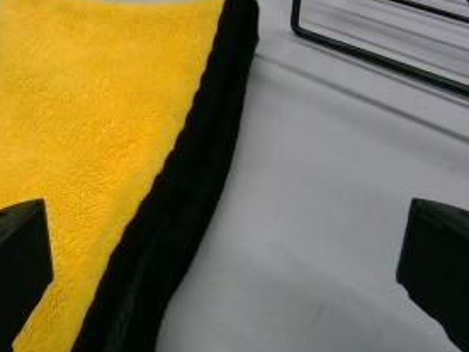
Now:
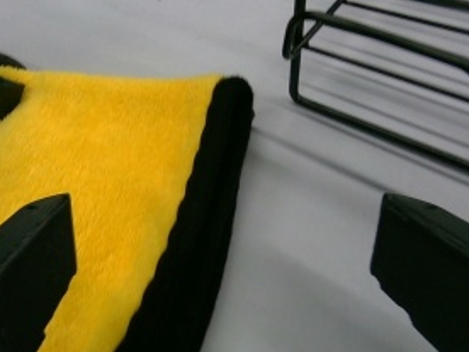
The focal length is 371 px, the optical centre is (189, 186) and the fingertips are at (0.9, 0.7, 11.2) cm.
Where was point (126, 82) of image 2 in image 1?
[142, 5]
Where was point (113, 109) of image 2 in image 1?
[129, 30]
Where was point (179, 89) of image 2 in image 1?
[192, 7]
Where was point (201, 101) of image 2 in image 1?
[212, 15]
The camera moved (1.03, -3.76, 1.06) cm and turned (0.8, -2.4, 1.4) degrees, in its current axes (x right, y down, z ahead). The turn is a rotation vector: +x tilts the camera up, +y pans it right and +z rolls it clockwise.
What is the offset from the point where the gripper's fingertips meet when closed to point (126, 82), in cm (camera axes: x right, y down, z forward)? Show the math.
Same point in image 1: (142, 5)
Lens distortion: small
With the camera's turn undone = (142, 5) rotated by (-0.8, 2.4, -1.4) degrees = (154, 13)
Parallax in y = 13 - 82 = -69 px
Pixels from centre = 13 - 186 = -173 px
Depth = (focal length * move down - pixels from centre * move ahead) / parallax = (371 * (-3.76) - (-173) * 1.06) / (-69) = (-1394.96 - (-183.38)) / (-69) = -1211.58 / (-69) = 17.6 cm
Right of the camera = (x - centre x) * depth / focal length = (126 - 189) * 17.6 / 371 = -3.0 cm
Down from the camera = (y - centre y) * depth / focal length = (82 - 186) * 17.6 / 371 = -4.9 cm
Offset = (right, down, depth) - fingertips = (-3.0, -4.9, 17.6) - (0.9, 0.7, 11.2) = (-3.9, -5.6, 6.4) cm
Is that point where the fingertips would close? no
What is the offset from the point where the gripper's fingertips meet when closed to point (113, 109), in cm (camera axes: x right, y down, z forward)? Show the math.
Same point in image 1: (129, 30)
Lens distortion: small
With the camera's turn undone = (129, 30) rotated by (-0.8, 2.4, -1.4) degrees = (141, 38)
Parallax in y = 38 - 109 = -71 px
Pixels from centre = 38 - 186 = -148 px
Depth = (focal length * move down - pixels from centre * move ahead) / parallax = (371 * (-3.76) - (-148) * 1.06) / (-71) = (-1394.96 - (-156.88)) / (-71) = -1238.08 / (-71) = 17.4 cm
Right of the camera = (x - centre x) * depth / focal length = (113 - 189) * 17.4 / 371 = -3.6 cm
Down from the camera = (y - centre y) * depth / focal length = (109 - 186) * 17.4 / 371 = -3.6 cm
Offset = (right, down, depth) - fingertips = (-3.6, -3.6, 17.4) - (0.9, 0.7, 11.2) = (-4.5, -4.3, 6.2) cm
Is that point where the fingertips would close? no
